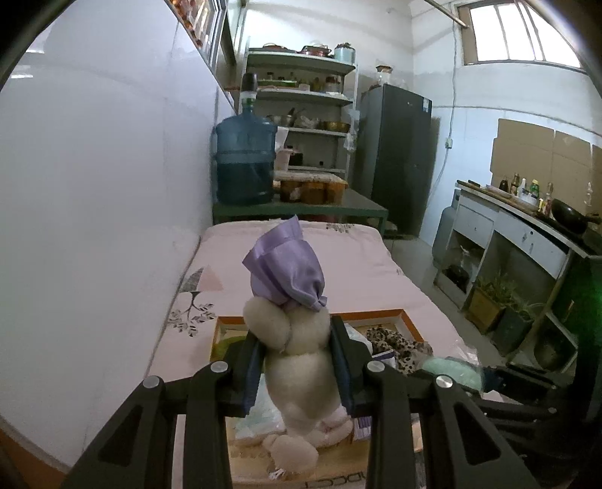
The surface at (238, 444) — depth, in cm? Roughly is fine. Somewhere near 18 cm.
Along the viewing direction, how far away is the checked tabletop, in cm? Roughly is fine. I can't find the checked tabletop in this picture.
